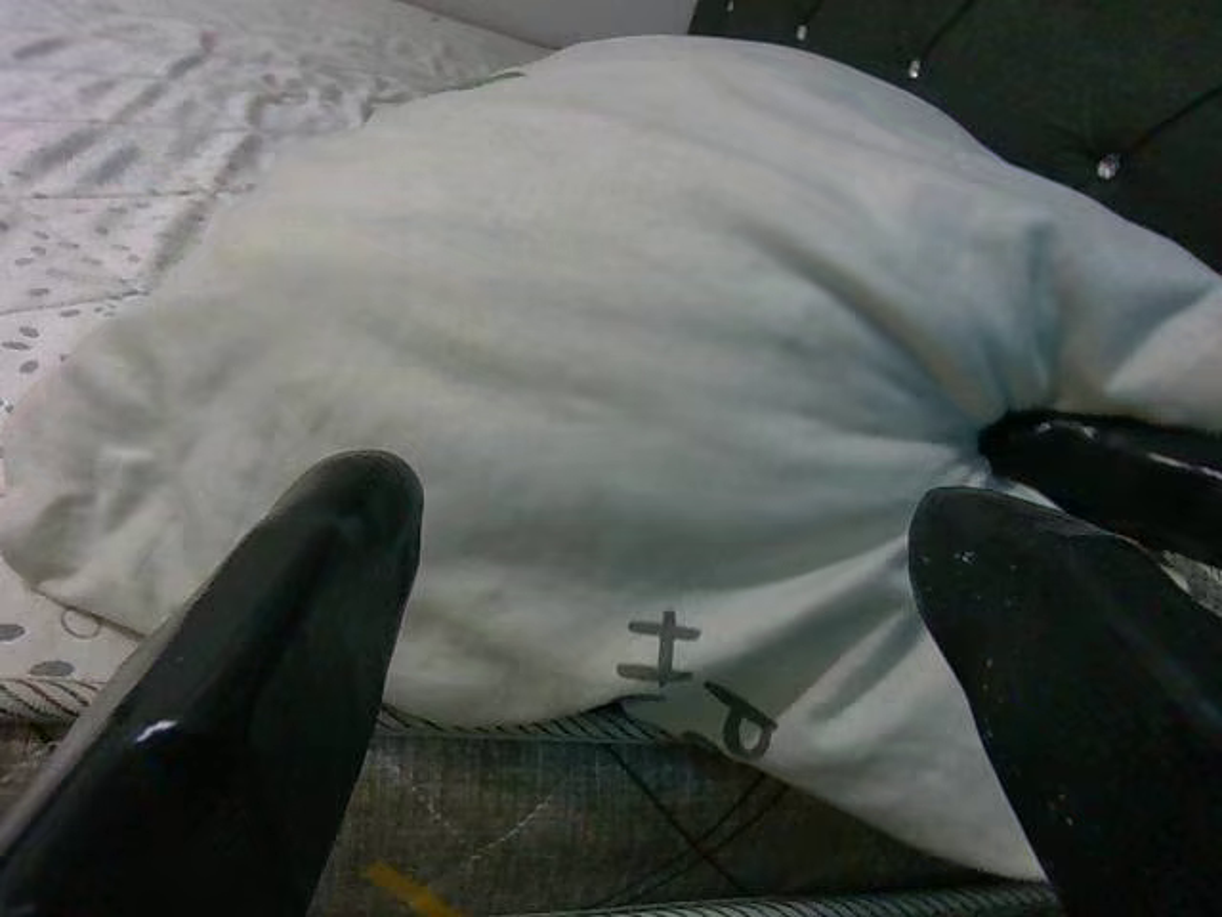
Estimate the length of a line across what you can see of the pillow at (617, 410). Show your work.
True size ≈ 22.4 cm
Endpoints: (522, 723), (731, 40)
Apparent size = sqrt((731 - 522)^2 + (723 - 40)^2) = 714 px
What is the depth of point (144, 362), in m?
0.221
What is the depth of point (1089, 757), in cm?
6.8
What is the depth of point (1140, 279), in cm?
19.0
